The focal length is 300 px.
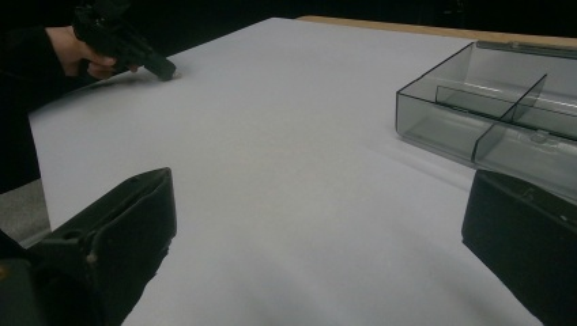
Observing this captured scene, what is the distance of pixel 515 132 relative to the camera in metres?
0.175

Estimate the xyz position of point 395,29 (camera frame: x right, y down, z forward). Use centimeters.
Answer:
(17.2, -21.5, 47.3)

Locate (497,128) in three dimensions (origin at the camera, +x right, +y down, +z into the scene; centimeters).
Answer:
(12.9, -2.1, 18.1)

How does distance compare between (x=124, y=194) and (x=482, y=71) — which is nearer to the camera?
(x=124, y=194)

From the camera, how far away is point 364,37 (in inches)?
18.09

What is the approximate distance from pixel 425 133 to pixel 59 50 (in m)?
0.479

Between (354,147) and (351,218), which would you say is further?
(354,147)

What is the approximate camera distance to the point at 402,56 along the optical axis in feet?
1.259

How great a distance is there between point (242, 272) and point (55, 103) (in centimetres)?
46.0

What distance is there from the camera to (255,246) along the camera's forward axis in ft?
0.624

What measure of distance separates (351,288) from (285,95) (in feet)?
0.798

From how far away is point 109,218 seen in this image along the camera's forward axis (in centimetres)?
6.4

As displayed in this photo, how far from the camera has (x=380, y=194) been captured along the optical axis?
20.7 cm

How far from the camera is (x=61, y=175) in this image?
293 millimetres

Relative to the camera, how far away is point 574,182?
0.165 meters

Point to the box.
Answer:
(490, 116)

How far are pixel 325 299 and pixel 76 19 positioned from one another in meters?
0.455

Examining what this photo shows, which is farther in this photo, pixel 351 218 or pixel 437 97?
pixel 437 97
